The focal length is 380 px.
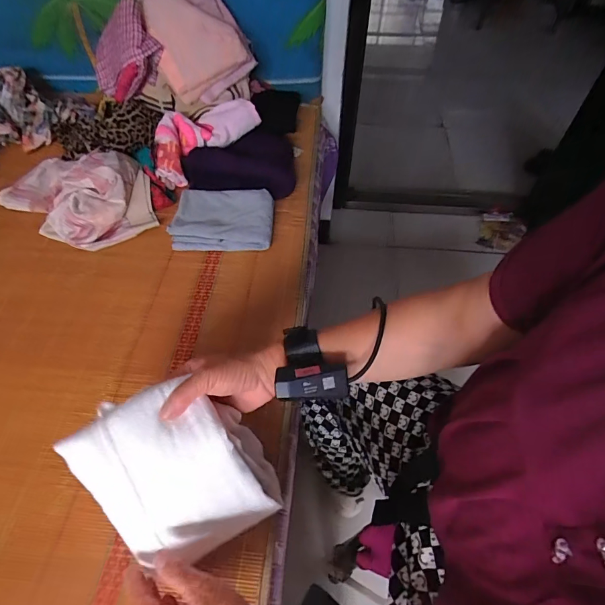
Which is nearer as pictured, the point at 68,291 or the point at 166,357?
the point at 166,357

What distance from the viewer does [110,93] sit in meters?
0.83

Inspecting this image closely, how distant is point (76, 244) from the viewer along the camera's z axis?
68.7cm

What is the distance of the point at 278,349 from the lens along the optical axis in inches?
15.48

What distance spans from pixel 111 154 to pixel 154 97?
0.598ft

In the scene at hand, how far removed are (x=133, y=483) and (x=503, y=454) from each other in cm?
31.8

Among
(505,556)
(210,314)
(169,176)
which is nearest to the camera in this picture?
(505,556)

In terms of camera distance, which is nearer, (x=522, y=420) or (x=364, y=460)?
(x=522, y=420)

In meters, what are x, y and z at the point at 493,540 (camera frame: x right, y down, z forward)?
(0.117, 0.147, 0.234)

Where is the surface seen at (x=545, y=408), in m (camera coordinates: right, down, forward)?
(0.139, 0.061, 0.220)

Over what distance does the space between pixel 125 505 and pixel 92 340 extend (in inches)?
11.94

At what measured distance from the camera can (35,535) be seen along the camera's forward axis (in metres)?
0.43

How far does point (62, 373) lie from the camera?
1.793ft

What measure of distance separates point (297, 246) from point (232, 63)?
1.345ft

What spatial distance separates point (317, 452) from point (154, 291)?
481 millimetres

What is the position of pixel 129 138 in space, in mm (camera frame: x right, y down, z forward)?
(-343, -321, 743)

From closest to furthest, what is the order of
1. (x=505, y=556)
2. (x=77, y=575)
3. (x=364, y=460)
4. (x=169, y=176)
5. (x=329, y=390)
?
(x=505, y=556)
(x=329, y=390)
(x=77, y=575)
(x=364, y=460)
(x=169, y=176)

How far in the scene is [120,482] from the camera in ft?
1.15

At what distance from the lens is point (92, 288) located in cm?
63.7

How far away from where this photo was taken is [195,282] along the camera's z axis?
653 mm

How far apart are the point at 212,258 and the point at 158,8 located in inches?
19.25

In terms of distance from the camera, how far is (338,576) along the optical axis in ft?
2.27

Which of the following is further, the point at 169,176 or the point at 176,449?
the point at 169,176
